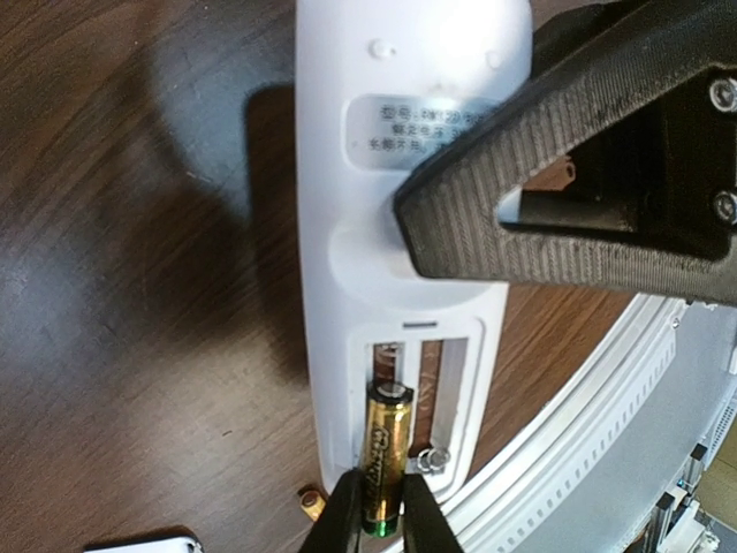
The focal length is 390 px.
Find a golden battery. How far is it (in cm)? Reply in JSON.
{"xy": [389, 398], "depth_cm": 8.2}
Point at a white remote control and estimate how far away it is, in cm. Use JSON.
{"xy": [397, 75], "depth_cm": 5.3}
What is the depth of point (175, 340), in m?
0.12
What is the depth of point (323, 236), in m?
0.07
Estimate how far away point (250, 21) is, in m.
0.11
